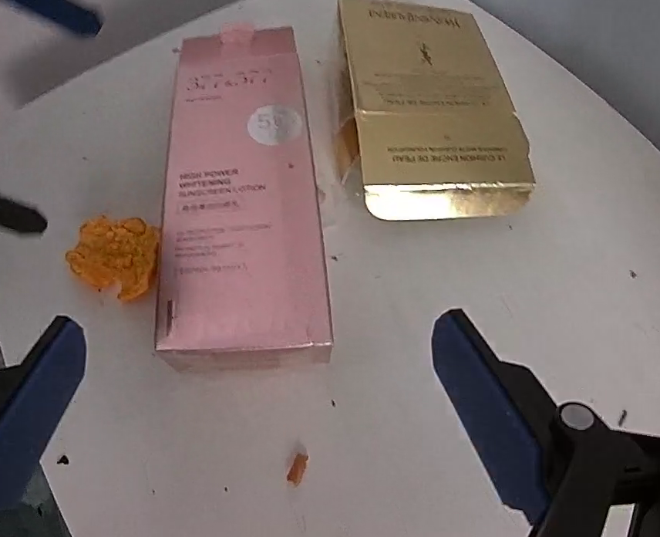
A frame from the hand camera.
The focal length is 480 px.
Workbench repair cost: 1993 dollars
**Question:** Estimate the distance from the camera to the pink cardboard carton seen at column 243, row 197. A rough figure will do. Tell me briefly.
**Answer:** Maybe 167 mm.

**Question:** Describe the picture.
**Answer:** A pink sunscreen lotion box, a shiny gold box and a bumpy orange piece lie on a white surface strewn with small crumbs, with dark blue gripper fingers at the edges.

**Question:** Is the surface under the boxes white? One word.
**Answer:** Yes

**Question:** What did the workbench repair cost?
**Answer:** 1993 dollars

**Question:** What's the distance from my viewpoint to the orange peel scrap seen at column 116, row 256? A rough figure will do. Tell me briefly.
**Answer:** Around 180 mm.

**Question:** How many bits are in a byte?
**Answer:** Eight bits

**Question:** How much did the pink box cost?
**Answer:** The photo doesn't show what the pink box cost.

